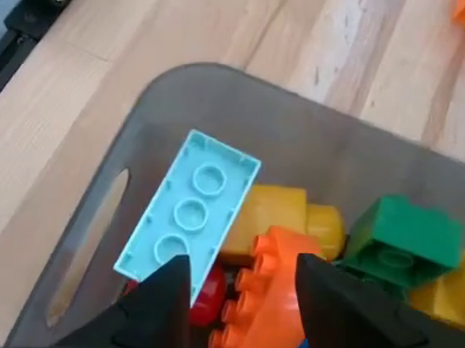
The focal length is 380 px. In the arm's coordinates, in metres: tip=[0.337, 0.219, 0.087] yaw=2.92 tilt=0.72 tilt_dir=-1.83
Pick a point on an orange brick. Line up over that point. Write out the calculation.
Orange brick: pixel (254, 347)
Where the gripper would land: (228, 291)
Error right in the picture ~ 0.008 m
Error up in the picture ~ -0.021 m
Picture right, in the arm's axes = (cos(yaw), sin(yaw)) = (cos(2.92), sin(2.92)) = (-0.976, 0.220)
Picture up, in the arm's axes = (-sin(yaw), cos(yaw)) = (-0.220, -0.976)
Move = error right * picture right + error up * picture up = 0.008 * (-0.976, 0.220) + (-0.021) * (-0.220, -0.976) = (-0.003, 0.022) m
Target = tip + move = (0.337, 0.219) + (-0.003, 0.022) = (0.334, 0.241) m
Length of the move = sqrt((-0.003)**2 + 0.022**2) = 0.022 m
Lined up to begin with (within 0.02 m)? 0.022 >= 0.02, so no
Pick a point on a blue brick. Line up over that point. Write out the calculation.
Blue brick: pixel (197, 201)
Where the gripper would land: (228, 291)
Error right in the picture ~ -0.013 m
Error up in the picture ~ 0.032 m
Picture right, in the arm's axes = (cos(yaw), sin(yaw)) = (cos(2.92), sin(2.92)) = (-0.976, 0.220)
Picture up, in the arm's axes = (-sin(yaw), cos(yaw)) = (-0.220, -0.976)
Move = error right * picture right + error up * picture up = -0.013 * (-0.976, 0.220) + 0.032 * (-0.220, -0.976) = (0.006, -0.034) m
Target = tip + move = (0.337, 0.219) + (0.006, -0.034) = (0.343, 0.185) m
Length of the move = sqrt(0.006**2 + (-0.034)**2) = 0.035 m
Lined up to begin with (within 0.02 m)? 0.035 >= 0.02, so no
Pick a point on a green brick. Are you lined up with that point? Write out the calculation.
Green brick: pixel (405, 240)
Where the gripper would land: (228, 291)
Error right in the picture ~ 0.062 m
Error up in the picture ~ 0.015 m
Picture right, in the arm's axes = (cos(yaw), sin(yaw)) = (cos(2.92), sin(2.92)) = (-0.976, 0.220)
Picture up, in the arm's axes = (-sin(yaw), cos(yaw)) = (-0.220, -0.976)
Move = error right * picture right + error up * picture up = 0.062 * (-0.976, 0.220) + 0.015 * (-0.220, -0.976) = (-0.064, -0.001) m
Target = tip + move = (0.337, 0.219) + (-0.064, -0.001) = (0.273, 0.218) m
Length of the move = sqrt((-0.064)**2 + (-0.001)**2) = 0.064 m
Lined up (within 0.02 m)? 0.064 >= 0.02, so no
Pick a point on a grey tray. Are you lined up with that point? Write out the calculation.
Grey tray: pixel (325, 154)
Where the gripper would land: (228, 291)
Error right in the picture ~ 0.035 m
Error up in the picture ~ 0.047 m
Picture right, in the arm's axes = (cos(yaw), sin(yaw)) = (cos(2.92), sin(2.92)) = (-0.976, 0.220)
Picture up, in the arm's axes = (-sin(yaw), cos(yaw)) = (-0.220, -0.976)
Move = error right * picture right + error up * picture up = 0.035 * (-0.976, 0.220) + 0.047 * (-0.220, -0.976) = (-0.045, -0.038) m
Target = tip + move = (0.337, 0.219) + (-0.045, -0.038) = (0.292, 0.181) m
Length of the move = sqrt((-0.045)**2 + (-0.038)**2) = 0.059 m
Lined up (within 0.02 m)? 0.059 >= 0.02, so no
